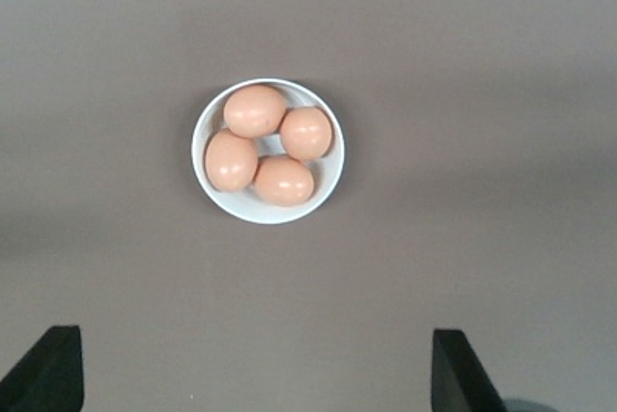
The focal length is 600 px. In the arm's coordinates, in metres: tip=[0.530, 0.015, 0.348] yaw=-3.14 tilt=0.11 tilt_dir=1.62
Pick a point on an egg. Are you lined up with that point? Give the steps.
Egg: pixel (255, 110)
Where the gripper would land: (281, 109)
Error right in the picture ≈ -0.020 m
Error up in the picture ≈ 0.002 m
Picture right, in the arm's axes = (cos(yaw), sin(yaw)) = (cos(-3.14), sin(-3.14)) = (-1.000, -0.002)
Picture up, in the arm's axes = (-sin(yaw), cos(yaw)) = (0.002, -1.000)
Move = error right * picture right + error up * picture up = -0.020 * (-1.000, -0.002) + 0.002 * (0.002, -1.000) = (0.020, -0.002) m
Goal = tip + move = (0.530, 0.015) + (0.020, -0.002) = (0.550, 0.013) m
Distance to move = sqrt(0.020^2 + (-0.002)^2) = 0.02010 m
Lined up (within 0.02 m)? 0.02010 >= 0.02, so no
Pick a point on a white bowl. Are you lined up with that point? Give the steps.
White bowl: pixel (244, 206)
Where the gripper would land: (281, 109)
Error right in the picture ≈ -0.031 m
Error up in the picture ≈ -0.079 m
Picture right, in the arm's axes = (cos(yaw), sin(yaw)) = (cos(-3.14), sin(-3.14)) = (-1.000, -0.002)
Picture up, in the arm's axes = (-sin(yaw), cos(yaw)) = (0.002, -1.000)
Move = error right * picture right + error up * picture up = -0.031 * (-1.000, -0.002) + (-0.079) * (0.002, -1.000) = (0.031, 0.079) m
Goal = tip + move = (0.530, 0.015) + (0.031, 0.079) = (0.561, 0.094) m
Distance to move = sqrt(0.031^2 + 0.079^2) = 0.085 m
Lined up (within 0.02 m)? 0.085 >= 0.02, so no
